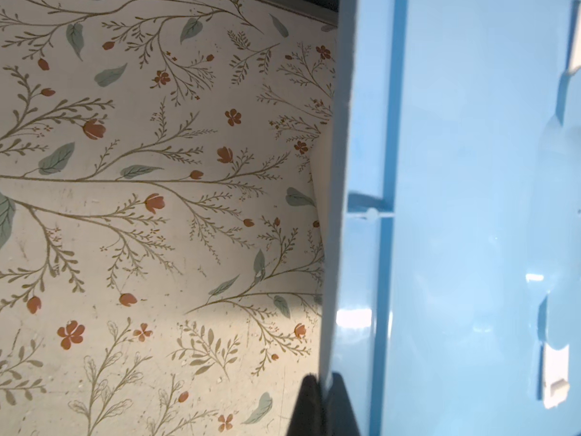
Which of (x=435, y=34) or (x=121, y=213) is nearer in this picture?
(x=435, y=34)

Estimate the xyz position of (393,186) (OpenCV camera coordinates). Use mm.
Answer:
(32, -9, 95)

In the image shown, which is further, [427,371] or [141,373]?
[141,373]

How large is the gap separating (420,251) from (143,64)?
308 mm

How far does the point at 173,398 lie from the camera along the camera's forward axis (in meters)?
0.26

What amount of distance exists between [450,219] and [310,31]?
0.35 m

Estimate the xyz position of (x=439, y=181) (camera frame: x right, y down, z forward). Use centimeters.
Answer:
(4.9, -1.1, 10.2)

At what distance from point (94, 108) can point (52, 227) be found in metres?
0.10

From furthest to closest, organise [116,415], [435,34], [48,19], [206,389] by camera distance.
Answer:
[48,19] → [206,389] → [116,415] → [435,34]

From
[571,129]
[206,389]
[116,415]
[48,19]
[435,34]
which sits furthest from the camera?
[48,19]

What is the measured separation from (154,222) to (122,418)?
0.14m

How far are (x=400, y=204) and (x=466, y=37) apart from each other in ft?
0.19

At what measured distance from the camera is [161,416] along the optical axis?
0.25 metres

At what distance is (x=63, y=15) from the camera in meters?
0.30

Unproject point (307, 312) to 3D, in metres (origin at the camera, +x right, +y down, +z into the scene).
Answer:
(0.018, 0.084, 0.310)

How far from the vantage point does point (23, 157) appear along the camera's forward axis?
0.26 metres

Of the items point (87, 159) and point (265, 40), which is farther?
point (265, 40)

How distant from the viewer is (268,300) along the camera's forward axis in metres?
0.30

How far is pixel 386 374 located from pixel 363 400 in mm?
10

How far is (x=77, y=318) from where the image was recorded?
25.3 centimetres

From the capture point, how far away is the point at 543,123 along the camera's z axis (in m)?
0.12

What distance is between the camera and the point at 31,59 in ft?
0.92

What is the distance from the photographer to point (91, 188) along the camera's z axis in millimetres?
275
